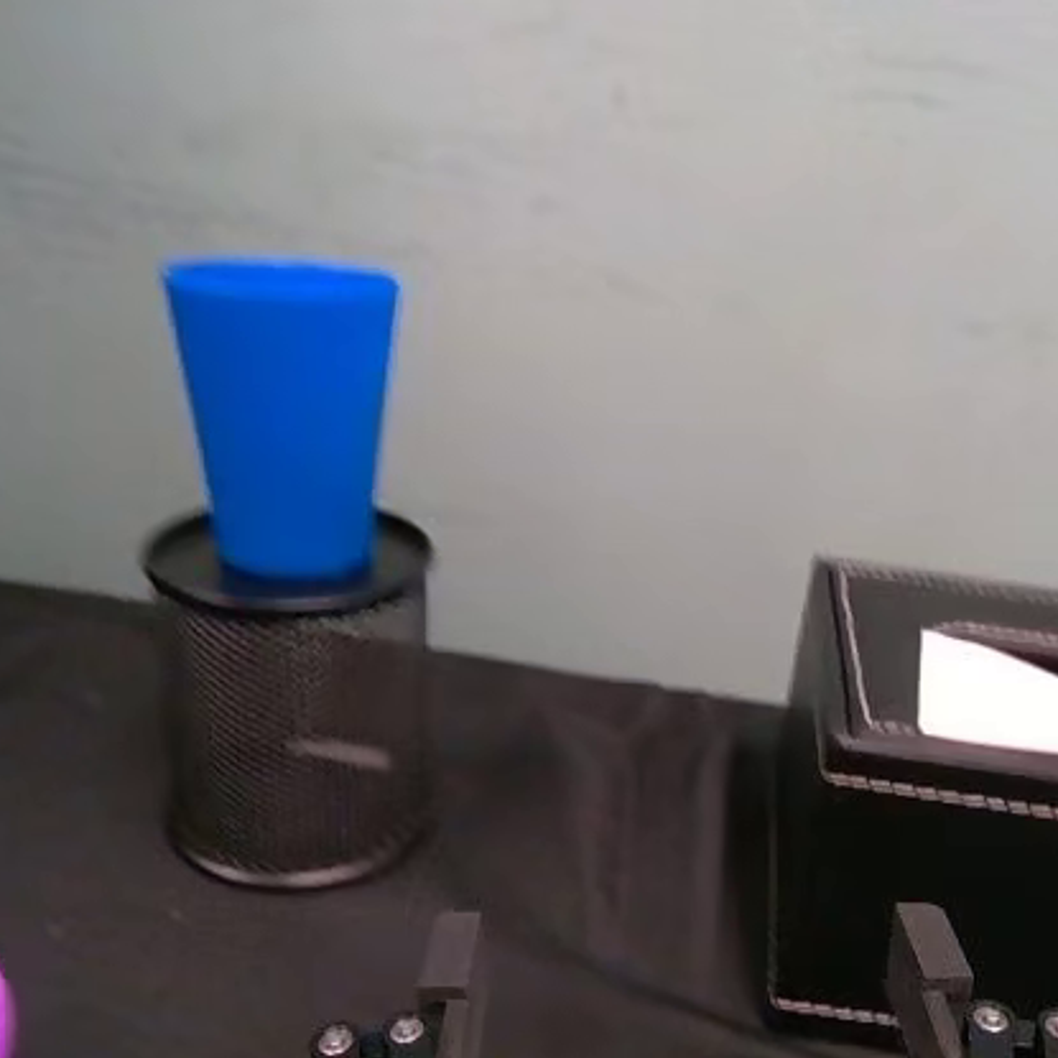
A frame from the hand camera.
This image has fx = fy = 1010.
How long is the blue cup physically? I need it in inches. -> 3.7 inches
How wide is the blue cup from the gripper's point of view? I need it in inches. -> 2.0 inches
